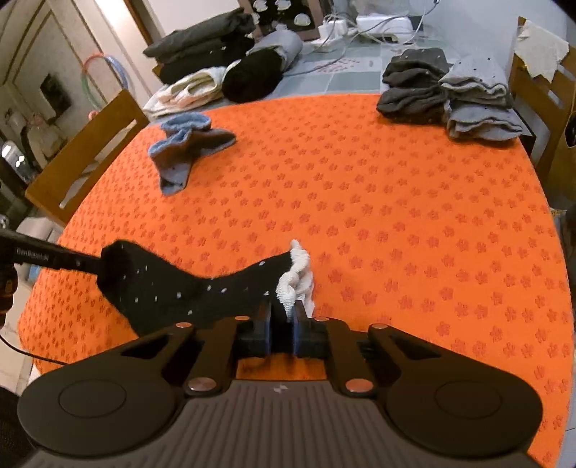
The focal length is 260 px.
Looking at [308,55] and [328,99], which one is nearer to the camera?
[328,99]

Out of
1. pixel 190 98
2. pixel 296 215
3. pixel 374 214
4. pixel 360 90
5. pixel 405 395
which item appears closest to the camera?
pixel 405 395

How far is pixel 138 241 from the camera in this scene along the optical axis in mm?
324

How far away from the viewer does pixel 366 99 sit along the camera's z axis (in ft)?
1.20

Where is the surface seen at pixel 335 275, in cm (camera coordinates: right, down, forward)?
(4.5, 2.7, 21.5)

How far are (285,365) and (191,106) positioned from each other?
1.904ft

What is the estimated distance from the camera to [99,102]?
2.50 meters

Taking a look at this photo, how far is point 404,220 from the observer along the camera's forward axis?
0.735ft

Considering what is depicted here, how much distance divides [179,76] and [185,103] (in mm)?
119

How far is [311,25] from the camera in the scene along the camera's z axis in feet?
2.15

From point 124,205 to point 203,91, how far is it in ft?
0.99

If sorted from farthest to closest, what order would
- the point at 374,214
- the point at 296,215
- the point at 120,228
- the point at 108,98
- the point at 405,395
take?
the point at 108,98 > the point at 120,228 > the point at 296,215 > the point at 374,214 > the point at 405,395

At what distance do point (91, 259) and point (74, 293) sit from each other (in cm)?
15.0

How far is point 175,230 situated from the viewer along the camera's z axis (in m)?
0.31

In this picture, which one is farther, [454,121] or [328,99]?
[328,99]

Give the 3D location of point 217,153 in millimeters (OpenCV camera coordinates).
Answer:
(-95, -134, 385)

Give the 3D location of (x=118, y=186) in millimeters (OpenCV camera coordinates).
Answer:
(-319, -110, 451)

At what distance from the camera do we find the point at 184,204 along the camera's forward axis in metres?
0.34

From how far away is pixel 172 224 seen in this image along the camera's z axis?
0.32 m

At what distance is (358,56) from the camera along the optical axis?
51.0cm

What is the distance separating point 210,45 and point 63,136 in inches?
179.57

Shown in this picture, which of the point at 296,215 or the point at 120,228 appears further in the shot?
the point at 120,228

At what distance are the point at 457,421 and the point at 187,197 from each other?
1.178ft
